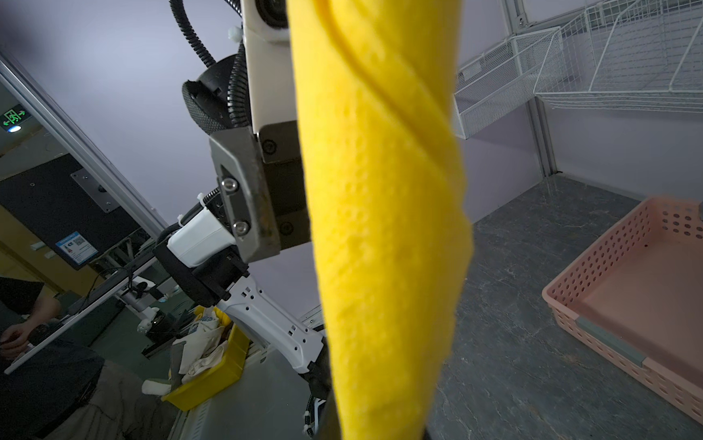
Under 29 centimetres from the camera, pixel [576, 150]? nope
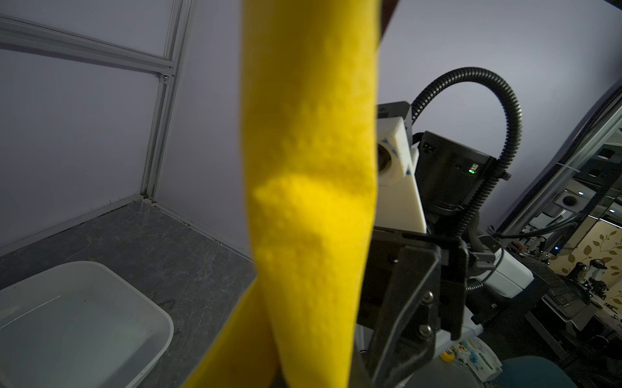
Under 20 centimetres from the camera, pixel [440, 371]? yep
